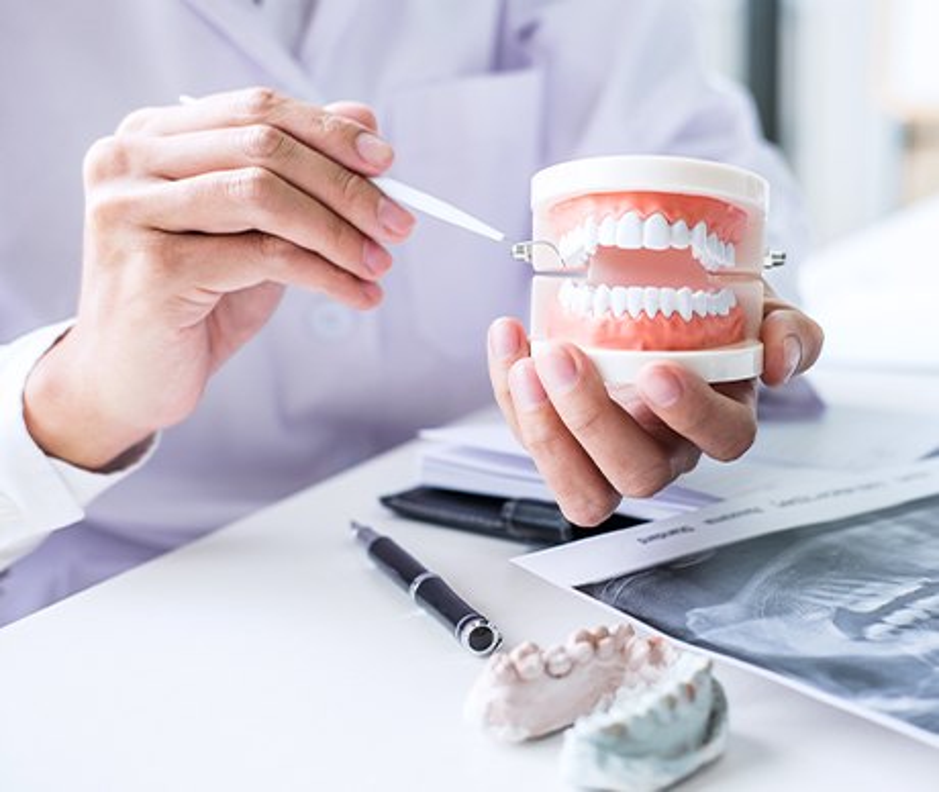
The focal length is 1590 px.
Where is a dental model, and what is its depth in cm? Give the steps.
Position in the image: (650, 264)
Edges: (533, 213), (760, 309)
Apparent size = sqrt((760 - 533)^2 + (309 - 213)^2) = 246 px
True size: about 7.3 cm
Depth = focal length * true size / apparent size = 1590 * 7.3 / 246 = 47.2 cm
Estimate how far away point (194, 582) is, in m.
0.51
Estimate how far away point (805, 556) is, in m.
0.48
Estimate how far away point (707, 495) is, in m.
0.54
